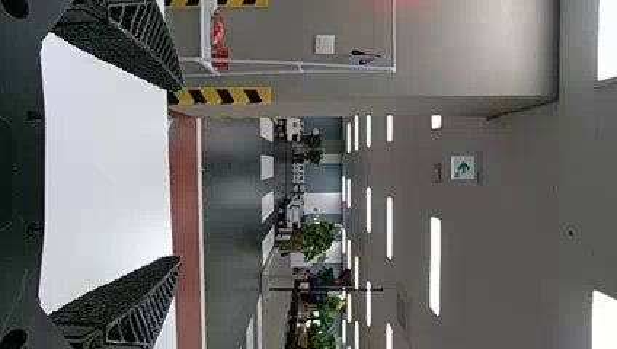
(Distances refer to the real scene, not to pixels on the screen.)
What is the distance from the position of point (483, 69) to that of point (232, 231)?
349.9cm

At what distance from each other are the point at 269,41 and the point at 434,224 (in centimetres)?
318.2

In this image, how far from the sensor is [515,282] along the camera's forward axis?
8.223 ft

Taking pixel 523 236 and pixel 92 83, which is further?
pixel 523 236

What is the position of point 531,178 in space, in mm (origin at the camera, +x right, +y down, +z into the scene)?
(1652, 36, 2311)

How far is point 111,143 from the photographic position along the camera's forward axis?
42.3cm

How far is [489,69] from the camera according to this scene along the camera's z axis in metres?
2.06

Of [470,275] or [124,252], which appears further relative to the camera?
[470,275]

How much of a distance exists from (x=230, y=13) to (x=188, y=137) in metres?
1.19

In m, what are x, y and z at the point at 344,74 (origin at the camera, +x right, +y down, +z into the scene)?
(0.235, -0.651, 2.083)

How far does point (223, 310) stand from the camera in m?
3.82

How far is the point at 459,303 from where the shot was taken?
3.49 m

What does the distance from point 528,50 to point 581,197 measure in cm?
98.9

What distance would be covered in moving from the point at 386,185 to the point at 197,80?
18.014 feet

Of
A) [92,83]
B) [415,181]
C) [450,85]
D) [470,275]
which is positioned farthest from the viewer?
[415,181]

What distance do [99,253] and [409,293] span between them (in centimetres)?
556.0

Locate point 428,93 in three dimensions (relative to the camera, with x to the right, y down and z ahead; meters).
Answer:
(0.791, -0.525, 2.072)

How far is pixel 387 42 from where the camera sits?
6.802ft

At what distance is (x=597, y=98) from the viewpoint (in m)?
1.78

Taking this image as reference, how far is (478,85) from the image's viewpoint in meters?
2.06

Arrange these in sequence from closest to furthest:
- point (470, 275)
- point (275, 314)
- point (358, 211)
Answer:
1. point (470, 275)
2. point (275, 314)
3. point (358, 211)

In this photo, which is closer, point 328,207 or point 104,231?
point 104,231

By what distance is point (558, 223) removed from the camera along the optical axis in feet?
6.78
